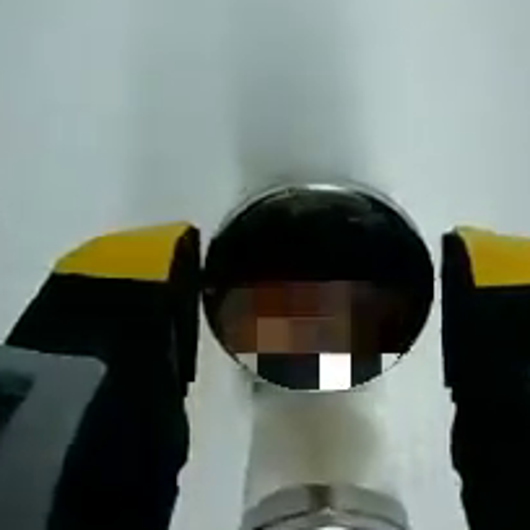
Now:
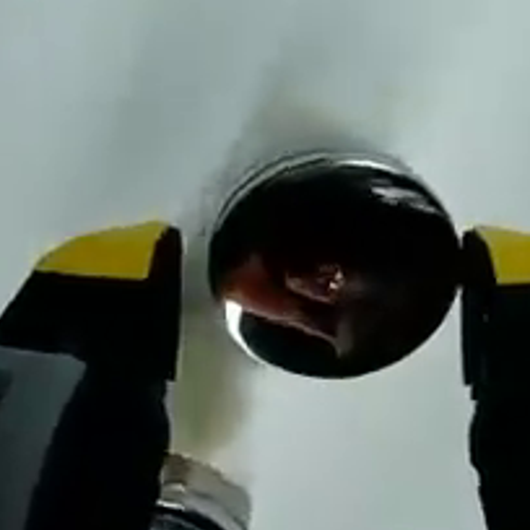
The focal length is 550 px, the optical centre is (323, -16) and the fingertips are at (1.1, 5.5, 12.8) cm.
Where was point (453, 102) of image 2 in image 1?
[403, 65]
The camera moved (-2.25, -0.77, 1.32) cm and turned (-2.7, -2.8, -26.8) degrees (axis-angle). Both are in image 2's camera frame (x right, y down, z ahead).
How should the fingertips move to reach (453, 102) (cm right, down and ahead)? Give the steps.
In image 1: (403, 65)
Lens distortion: too large to triangulate
Depth ≈ 23.1 cm
Right of the camera ≈ 5.7 cm
Down from the camera ≈ 5.2 cm
Offset = (right, down, depth) - fingertips = (5.7, 5.2, 23.1) - (1.1, 5.5, 12.8) = (4.6, -0.3, 10.3) cm
Between the fingers? no
